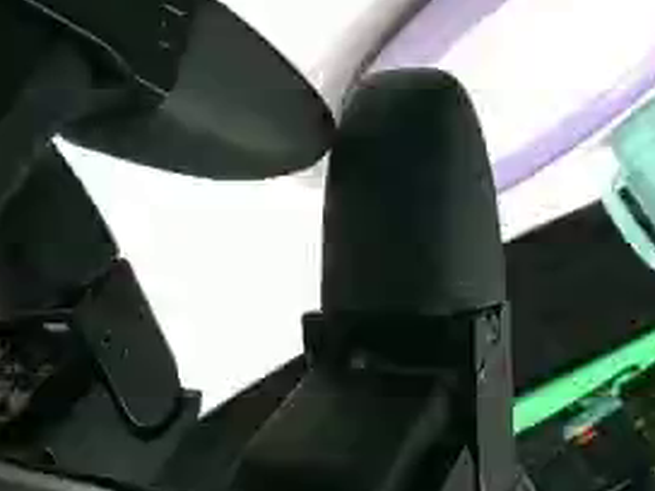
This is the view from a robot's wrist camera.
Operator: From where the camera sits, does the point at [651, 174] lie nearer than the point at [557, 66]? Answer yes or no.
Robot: no
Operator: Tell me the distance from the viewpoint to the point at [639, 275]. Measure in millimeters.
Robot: The point at [639, 275] sits 1049mm from the camera.
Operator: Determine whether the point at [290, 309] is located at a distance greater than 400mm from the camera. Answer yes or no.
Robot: yes
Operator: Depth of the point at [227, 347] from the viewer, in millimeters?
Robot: Measured from the camera, the point at [227, 347] is 519mm away.
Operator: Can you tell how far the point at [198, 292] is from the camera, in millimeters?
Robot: Seen from the camera, the point at [198, 292] lies at a depth of 413mm.
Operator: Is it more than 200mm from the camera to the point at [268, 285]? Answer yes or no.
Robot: yes
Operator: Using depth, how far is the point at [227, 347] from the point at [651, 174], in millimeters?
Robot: The vector from the point at [227, 347] to the point at [651, 174] has a length of 266mm.
